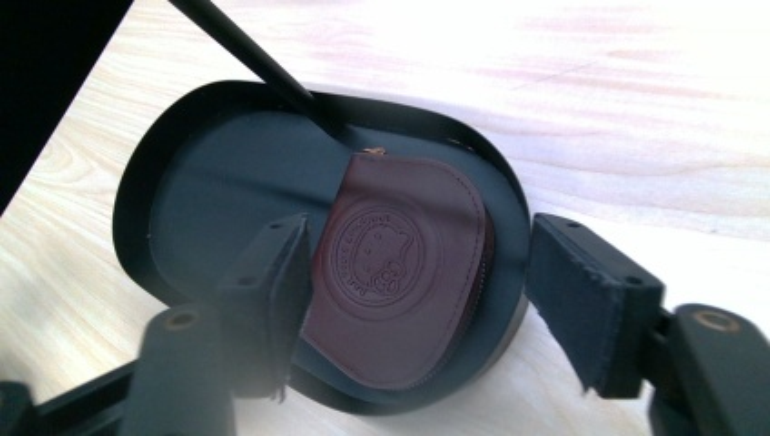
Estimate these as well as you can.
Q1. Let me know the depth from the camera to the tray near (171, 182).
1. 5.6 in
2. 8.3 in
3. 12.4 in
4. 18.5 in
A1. 3

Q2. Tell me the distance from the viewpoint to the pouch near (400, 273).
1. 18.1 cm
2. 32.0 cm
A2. 1

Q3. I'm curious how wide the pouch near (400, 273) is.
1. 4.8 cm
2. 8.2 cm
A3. 2

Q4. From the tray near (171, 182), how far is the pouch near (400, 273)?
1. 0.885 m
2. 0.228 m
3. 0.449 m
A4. 2

